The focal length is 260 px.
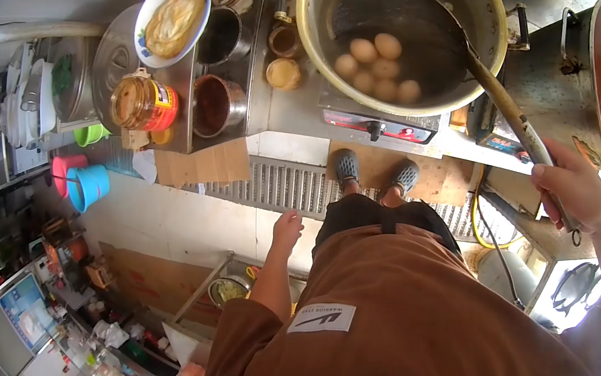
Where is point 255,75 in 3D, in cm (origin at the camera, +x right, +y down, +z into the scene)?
(-11.4, -26.5, 57.5)

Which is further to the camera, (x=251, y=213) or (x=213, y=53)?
(x=251, y=213)

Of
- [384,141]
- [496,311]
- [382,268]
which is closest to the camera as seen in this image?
[496,311]

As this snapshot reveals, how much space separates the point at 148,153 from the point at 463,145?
185.3cm

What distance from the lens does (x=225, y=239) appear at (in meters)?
1.61

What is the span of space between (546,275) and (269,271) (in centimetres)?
85.3

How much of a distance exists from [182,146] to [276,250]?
303 millimetres

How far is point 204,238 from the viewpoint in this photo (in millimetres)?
1648

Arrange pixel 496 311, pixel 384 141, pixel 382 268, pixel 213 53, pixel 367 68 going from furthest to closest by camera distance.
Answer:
pixel 384 141 > pixel 213 53 > pixel 367 68 > pixel 382 268 > pixel 496 311

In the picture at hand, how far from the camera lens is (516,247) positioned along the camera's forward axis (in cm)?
111.2

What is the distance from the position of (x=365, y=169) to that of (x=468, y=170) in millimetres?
542

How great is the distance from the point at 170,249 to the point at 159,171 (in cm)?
62.2

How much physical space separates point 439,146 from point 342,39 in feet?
1.33

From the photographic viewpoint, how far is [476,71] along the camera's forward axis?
0.27 meters

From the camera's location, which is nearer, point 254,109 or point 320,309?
point 320,309

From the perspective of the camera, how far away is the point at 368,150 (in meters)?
1.26

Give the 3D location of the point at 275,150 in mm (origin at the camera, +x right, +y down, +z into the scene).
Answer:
(-131, -197, 1355)

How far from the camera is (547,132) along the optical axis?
1.093 feet

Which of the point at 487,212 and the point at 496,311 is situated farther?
the point at 487,212

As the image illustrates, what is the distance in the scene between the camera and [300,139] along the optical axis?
1304mm

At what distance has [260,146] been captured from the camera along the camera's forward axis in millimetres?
1374

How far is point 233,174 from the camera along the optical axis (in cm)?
146.9

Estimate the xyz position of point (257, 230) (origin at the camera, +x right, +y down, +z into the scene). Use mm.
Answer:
(-256, 248, 1527)
